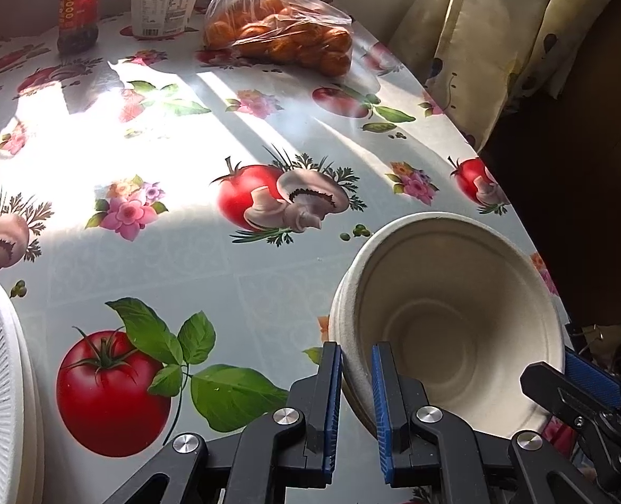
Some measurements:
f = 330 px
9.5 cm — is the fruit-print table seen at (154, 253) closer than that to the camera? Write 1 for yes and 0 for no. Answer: 0
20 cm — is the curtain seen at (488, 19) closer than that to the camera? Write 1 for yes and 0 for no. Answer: 0
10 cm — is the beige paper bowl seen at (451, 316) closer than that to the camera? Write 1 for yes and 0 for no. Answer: 0
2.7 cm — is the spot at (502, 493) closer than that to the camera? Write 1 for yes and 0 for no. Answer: 0
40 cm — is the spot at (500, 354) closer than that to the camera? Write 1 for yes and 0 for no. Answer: 1
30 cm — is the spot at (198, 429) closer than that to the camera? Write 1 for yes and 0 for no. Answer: 1
